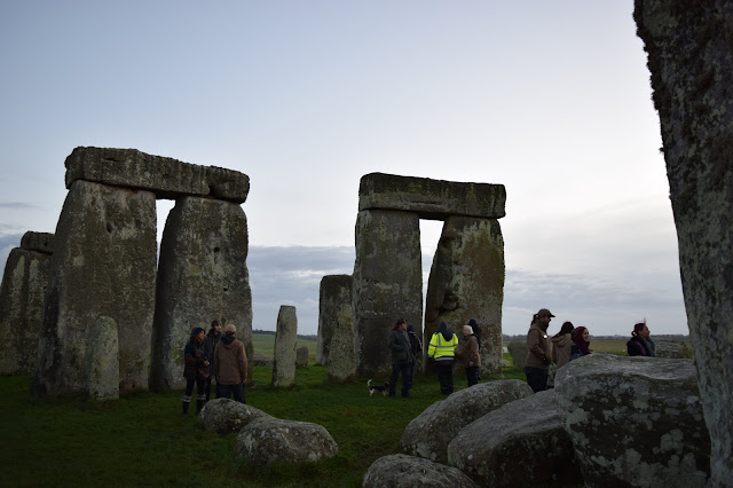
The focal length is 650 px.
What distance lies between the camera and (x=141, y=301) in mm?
13344

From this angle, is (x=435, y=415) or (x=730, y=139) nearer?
(x=730, y=139)

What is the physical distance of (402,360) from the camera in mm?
12781

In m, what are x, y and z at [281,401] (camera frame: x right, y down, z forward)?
(-1.53, 2.82, 11.71)

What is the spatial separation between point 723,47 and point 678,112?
1.16ft

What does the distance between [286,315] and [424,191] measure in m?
5.01

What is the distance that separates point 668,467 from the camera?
186 inches

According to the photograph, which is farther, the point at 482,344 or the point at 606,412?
the point at 482,344

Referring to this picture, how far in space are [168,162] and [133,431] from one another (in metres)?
6.39

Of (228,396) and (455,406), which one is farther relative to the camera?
(228,396)

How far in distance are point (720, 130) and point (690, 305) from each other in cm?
79

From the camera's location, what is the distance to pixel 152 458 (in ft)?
25.4

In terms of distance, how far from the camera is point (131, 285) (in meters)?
13.2

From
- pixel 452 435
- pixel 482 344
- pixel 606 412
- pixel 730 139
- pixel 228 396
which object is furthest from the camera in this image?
pixel 482 344

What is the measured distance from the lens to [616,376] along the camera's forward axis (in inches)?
202

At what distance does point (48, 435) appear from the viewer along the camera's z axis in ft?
29.1

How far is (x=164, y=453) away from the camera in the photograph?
7988 millimetres

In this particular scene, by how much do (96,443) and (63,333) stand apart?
14.2ft

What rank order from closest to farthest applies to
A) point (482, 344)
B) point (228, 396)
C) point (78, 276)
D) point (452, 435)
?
point (452, 435)
point (228, 396)
point (78, 276)
point (482, 344)

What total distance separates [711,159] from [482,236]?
14.3 metres

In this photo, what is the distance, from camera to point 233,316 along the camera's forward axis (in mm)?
14422

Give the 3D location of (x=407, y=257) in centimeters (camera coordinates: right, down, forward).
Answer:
(102, 33, 1645)

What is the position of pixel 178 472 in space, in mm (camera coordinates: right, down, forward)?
(-2064, 2503, 7164)
